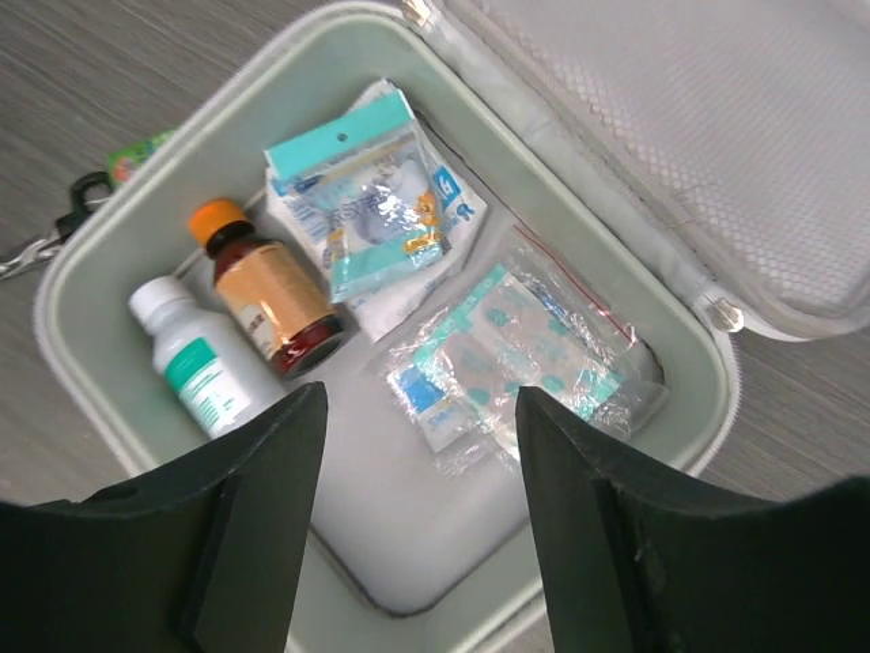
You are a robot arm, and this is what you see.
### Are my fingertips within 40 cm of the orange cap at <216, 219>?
Yes

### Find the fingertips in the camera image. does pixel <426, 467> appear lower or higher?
Lower

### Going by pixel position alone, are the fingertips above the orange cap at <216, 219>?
No

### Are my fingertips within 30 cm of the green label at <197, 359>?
Yes

